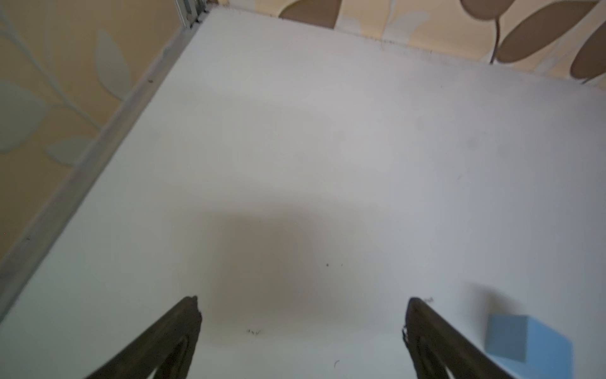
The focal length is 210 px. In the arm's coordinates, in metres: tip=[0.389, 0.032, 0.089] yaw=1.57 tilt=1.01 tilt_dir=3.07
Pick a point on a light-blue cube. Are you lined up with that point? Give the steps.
Light-blue cube: at (525, 345)
Spot straight below the gripper: (291, 314)
Offset right in the image ~ 0.157 m
Offset up in the image ~ -0.018 m
Image right, in the arm's axes = (cos(yaw), sin(yaw)) = (cos(1.57), sin(1.57)) = (0.001, 1.000)
Image up, in the arm's axes = (-sin(yaw), cos(yaw)) = (-1.000, 0.001)
Move = offset right * image right + offset up * image up = 0.157 * (0.001, 1.000) + (-0.018) * (-1.000, 0.001) = (0.018, 0.157) m
Target = tip + move = (0.389, 0.032) + (0.018, 0.157) = (0.407, 0.189) m
Distance to move = sqrt(0.018**2 + 0.157**2) = 0.158 m
Lined up (within 0.02 m)? 0.158 >= 0.02, so no
